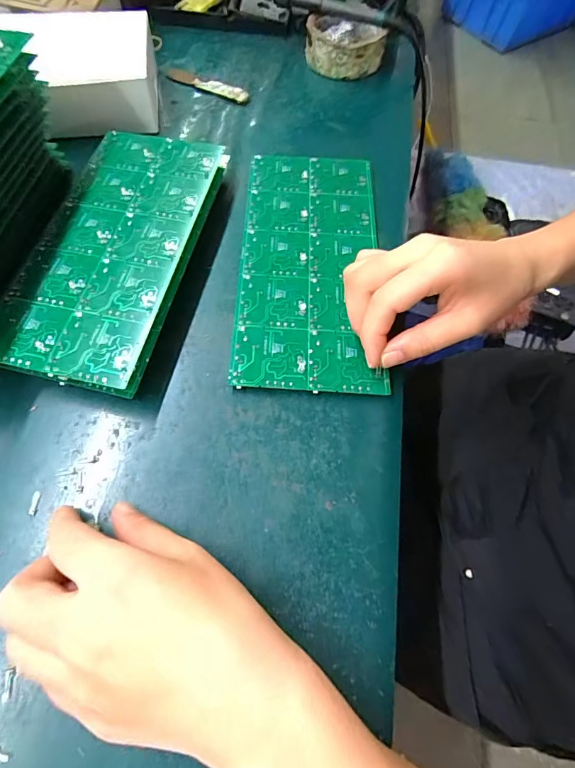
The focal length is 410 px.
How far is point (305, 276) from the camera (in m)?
0.318
